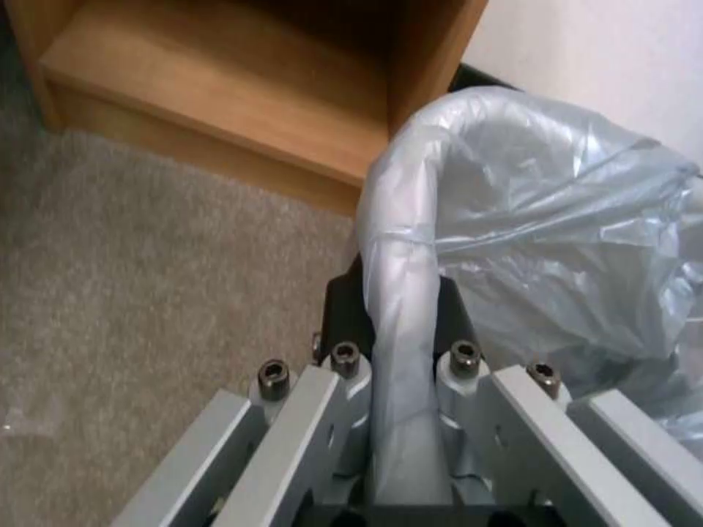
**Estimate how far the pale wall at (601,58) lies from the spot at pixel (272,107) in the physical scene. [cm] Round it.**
62 cm

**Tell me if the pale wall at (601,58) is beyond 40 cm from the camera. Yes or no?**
yes

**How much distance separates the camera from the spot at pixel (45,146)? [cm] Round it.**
39 cm

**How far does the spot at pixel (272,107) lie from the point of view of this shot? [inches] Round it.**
17 in

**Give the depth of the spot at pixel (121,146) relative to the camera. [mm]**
415 mm

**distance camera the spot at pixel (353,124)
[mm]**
457 mm

